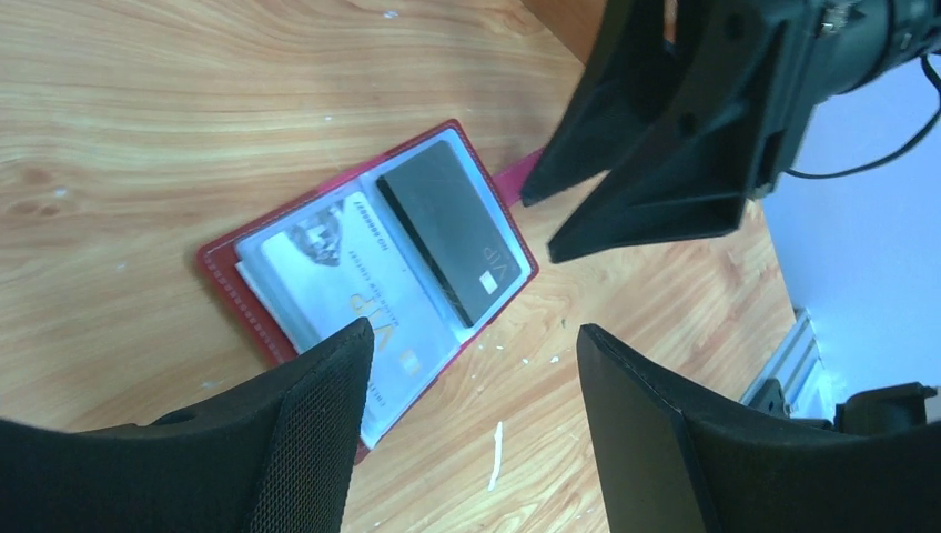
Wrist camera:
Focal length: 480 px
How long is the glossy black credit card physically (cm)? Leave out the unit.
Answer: 8.4
